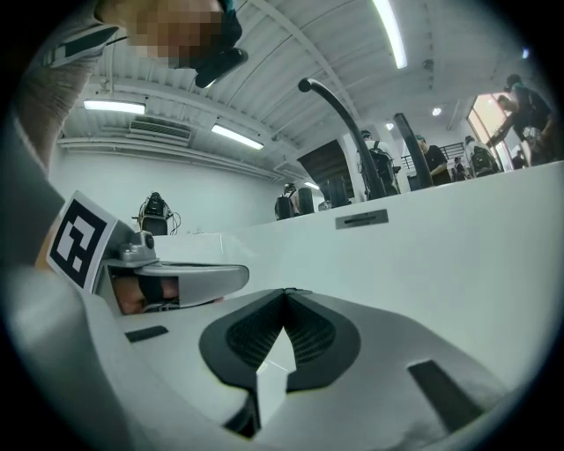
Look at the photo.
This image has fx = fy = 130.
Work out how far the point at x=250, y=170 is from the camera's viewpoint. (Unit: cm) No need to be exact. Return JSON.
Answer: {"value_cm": 370}
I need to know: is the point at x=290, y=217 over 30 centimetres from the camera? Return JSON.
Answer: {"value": true}
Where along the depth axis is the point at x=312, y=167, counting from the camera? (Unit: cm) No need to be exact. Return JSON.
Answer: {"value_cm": 396}
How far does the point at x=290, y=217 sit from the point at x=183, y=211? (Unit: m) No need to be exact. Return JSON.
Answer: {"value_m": 3.13}
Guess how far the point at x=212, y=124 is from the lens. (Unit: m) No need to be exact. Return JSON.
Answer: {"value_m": 2.18}
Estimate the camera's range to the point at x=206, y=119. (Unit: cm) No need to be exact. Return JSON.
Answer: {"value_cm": 201}
